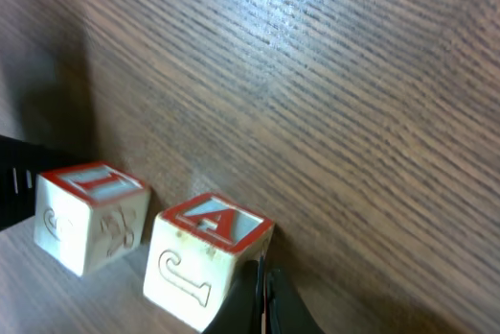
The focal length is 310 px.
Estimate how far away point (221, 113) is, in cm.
11.5
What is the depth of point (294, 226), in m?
0.110
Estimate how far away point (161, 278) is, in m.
0.098
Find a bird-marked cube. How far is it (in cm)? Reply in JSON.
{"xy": [91, 199], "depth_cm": 11.3}
